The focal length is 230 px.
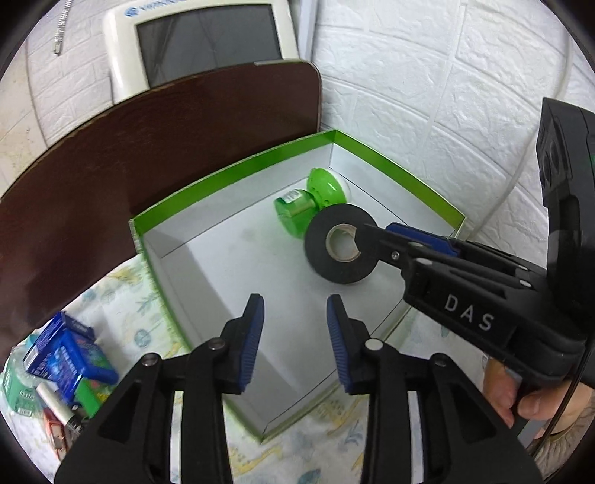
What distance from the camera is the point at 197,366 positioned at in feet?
0.21

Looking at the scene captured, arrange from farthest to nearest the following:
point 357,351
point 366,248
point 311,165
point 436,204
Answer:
1. point 311,165
2. point 436,204
3. point 366,248
4. point 357,351

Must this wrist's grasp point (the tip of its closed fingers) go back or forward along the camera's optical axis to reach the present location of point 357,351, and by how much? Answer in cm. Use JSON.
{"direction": "back", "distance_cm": 5.5}

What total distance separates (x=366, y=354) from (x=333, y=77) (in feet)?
1.00

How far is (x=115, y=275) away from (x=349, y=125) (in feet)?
1.11

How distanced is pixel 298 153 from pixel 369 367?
10.11 inches

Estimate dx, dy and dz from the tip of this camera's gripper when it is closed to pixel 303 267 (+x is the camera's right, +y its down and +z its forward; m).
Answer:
(0.006, -0.010, 0.102)

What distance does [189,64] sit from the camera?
154 mm

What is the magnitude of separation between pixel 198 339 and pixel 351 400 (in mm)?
139

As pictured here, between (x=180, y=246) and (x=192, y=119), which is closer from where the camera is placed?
(x=192, y=119)

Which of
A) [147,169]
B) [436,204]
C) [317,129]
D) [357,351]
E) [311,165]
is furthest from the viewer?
[311,165]

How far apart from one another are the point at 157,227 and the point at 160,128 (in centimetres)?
9.7

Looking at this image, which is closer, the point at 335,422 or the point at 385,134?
the point at 335,422

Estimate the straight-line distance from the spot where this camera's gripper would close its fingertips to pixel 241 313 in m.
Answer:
0.09

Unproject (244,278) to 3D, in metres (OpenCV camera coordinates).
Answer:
(-0.053, 0.034, 0.221)

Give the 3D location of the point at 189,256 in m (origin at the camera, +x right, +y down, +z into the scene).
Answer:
(-0.119, 0.014, 0.229)

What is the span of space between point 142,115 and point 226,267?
0.551 ft

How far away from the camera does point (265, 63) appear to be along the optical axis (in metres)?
0.17

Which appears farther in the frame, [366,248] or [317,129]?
[317,129]

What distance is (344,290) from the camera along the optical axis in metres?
0.22

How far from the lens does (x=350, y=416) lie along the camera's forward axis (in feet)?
0.48

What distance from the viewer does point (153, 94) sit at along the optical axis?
12.4 centimetres

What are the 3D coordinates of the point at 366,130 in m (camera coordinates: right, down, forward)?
(0.086, -0.142, 0.253)

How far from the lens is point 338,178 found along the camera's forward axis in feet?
0.75

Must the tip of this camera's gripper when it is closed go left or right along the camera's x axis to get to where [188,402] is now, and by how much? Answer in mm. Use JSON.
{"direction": "left", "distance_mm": 31}

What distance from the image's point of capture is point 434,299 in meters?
0.07

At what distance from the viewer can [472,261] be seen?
0.387 feet
